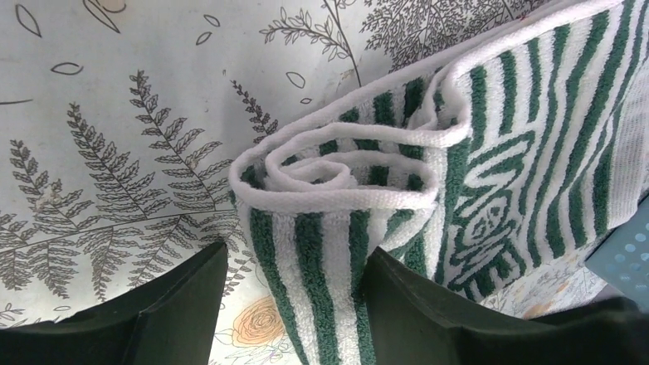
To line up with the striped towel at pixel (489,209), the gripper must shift right.
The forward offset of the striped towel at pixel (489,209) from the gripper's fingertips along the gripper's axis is 1.6in.
